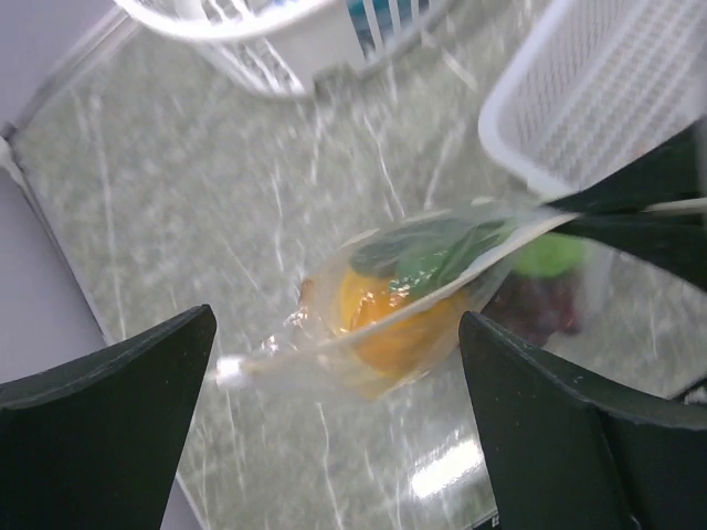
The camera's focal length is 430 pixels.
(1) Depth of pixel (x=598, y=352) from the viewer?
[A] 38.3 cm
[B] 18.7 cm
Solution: A
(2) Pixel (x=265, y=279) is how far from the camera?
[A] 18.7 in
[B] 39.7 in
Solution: A
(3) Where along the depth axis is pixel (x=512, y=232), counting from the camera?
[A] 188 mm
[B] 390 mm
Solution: A
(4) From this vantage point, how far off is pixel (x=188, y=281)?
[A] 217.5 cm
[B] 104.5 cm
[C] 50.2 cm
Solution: C
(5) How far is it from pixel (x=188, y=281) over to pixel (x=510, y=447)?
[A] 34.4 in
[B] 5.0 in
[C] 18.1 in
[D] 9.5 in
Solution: C
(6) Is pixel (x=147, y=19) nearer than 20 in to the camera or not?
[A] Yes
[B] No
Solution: A
